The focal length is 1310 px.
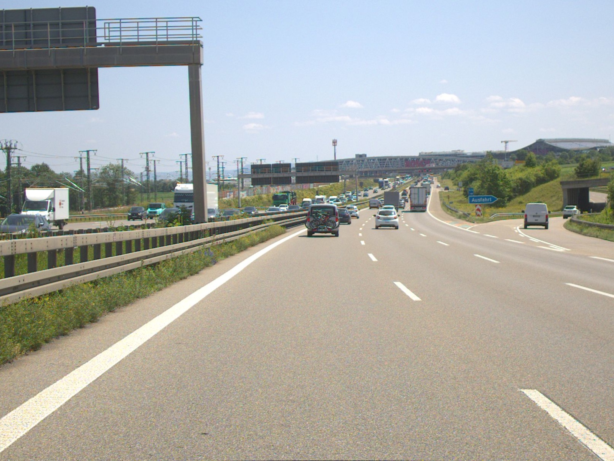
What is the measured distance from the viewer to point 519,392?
37.2ft

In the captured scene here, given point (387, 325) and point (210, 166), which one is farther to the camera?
point (210, 166)

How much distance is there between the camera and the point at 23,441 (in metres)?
8.80

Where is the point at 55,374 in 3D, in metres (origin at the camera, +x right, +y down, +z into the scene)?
(-2.35, 1.33, 12.29)

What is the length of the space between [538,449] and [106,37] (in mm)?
48640

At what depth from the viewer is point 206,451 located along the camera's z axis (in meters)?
8.52

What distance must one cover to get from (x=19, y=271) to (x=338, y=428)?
853cm

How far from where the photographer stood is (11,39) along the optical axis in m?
55.5

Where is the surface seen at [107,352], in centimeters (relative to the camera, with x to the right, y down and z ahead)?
(-216, 132, 1427)

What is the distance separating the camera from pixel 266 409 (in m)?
10.3

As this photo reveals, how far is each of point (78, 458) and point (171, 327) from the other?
30.4 feet

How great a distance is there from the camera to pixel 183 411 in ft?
33.4

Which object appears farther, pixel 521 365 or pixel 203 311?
pixel 203 311

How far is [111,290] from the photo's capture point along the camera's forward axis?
66.6ft

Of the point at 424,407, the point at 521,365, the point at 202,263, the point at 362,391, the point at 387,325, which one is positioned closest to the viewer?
the point at 424,407

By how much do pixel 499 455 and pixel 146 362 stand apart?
5.71 metres

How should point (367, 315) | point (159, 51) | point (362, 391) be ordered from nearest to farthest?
1. point (362, 391)
2. point (367, 315)
3. point (159, 51)

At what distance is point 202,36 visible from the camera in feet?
176

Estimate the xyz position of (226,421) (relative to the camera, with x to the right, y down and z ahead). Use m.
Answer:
(-0.59, 1.40, 9.71)

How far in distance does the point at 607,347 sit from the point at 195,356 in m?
4.84

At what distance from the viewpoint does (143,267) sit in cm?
2499

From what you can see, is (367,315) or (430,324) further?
(367,315)

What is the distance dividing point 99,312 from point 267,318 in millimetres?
3128
